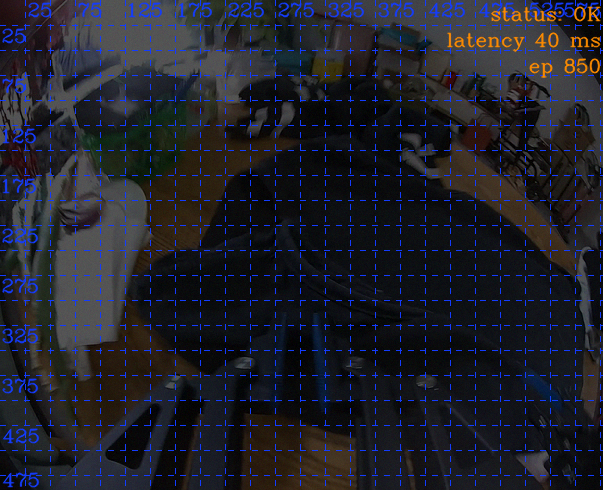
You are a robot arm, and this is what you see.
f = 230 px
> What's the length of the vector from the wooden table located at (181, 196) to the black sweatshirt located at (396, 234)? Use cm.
21.0 cm
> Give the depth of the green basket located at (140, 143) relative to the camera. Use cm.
17.3 cm
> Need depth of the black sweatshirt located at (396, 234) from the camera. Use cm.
20.1 cm
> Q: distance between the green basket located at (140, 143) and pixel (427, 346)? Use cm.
30.8 cm
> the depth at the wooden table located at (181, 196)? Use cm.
20.5 cm
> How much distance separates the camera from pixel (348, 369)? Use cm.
7.3 cm
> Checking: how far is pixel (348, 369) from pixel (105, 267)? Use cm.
17.6 cm
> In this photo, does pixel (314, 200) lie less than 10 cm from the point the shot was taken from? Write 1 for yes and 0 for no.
0
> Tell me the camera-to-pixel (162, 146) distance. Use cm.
20.0 cm
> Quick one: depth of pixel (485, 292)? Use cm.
18.2 cm
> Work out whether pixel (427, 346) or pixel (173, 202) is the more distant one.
Pixel (173, 202)
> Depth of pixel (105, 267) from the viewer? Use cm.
13.1 cm
